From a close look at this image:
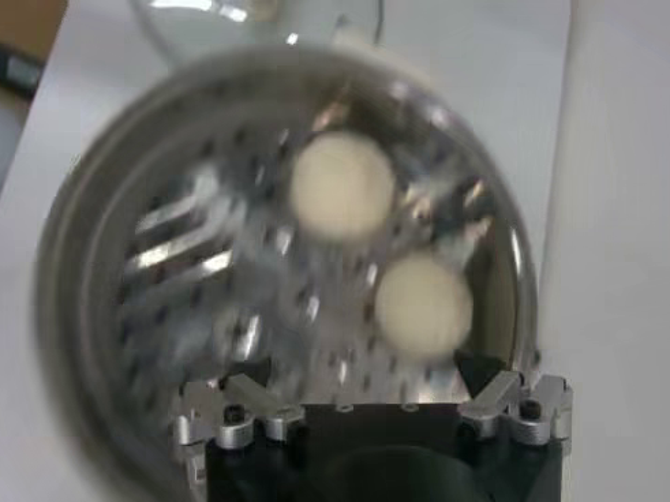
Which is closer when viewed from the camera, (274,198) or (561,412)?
(561,412)

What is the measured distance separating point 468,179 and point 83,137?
36.7 centimetres

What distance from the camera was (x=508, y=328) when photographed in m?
0.315

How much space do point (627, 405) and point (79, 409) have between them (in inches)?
21.54

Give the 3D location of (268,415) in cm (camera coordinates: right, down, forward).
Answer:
(-2.3, 5.5, 15.1)

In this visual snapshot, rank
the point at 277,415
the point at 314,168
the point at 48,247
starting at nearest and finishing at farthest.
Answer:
the point at 277,415 → the point at 48,247 → the point at 314,168

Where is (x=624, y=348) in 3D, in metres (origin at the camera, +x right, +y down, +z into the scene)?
(0.339, 0.114, 0.513)

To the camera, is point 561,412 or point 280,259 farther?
point 280,259

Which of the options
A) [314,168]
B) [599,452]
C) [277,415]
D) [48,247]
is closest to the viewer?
[277,415]

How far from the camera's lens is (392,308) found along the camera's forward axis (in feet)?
1.091

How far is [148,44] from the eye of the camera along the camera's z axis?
1.545 feet

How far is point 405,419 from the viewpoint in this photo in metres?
0.158

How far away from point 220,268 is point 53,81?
291 mm

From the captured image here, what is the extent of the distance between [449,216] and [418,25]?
1.090 ft

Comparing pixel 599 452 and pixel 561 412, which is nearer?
pixel 561 412

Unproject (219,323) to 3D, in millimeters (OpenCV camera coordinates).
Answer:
(-80, 50, 310)

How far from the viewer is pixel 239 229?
324 millimetres

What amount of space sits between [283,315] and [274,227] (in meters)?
0.065

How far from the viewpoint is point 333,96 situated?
317 mm

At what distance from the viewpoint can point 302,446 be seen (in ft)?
0.479

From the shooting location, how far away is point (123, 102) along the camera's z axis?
458 mm

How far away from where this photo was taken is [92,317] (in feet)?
0.926

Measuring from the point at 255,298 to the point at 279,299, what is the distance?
0.016m
